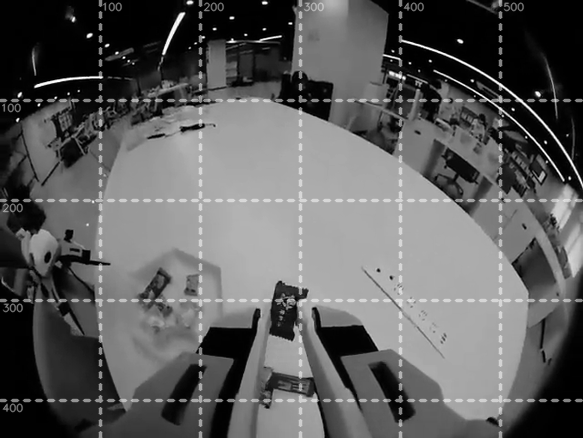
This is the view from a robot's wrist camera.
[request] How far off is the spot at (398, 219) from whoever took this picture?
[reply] 486 mm
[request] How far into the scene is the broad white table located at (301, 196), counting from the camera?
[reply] 518 mm
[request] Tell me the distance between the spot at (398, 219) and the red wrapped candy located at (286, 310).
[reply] 490 mm
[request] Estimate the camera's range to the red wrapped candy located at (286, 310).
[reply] 118 mm
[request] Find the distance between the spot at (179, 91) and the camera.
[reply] 3512 mm
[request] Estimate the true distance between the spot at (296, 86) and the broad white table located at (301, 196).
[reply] 2146 mm
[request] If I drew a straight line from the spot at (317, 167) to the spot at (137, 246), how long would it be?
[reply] 588 mm
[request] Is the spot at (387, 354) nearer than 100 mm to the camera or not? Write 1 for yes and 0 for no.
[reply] 1
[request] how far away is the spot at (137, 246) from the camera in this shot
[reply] 364 mm
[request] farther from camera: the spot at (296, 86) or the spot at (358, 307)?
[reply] The spot at (296, 86)
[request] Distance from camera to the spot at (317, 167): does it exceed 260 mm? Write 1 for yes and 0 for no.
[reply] 1
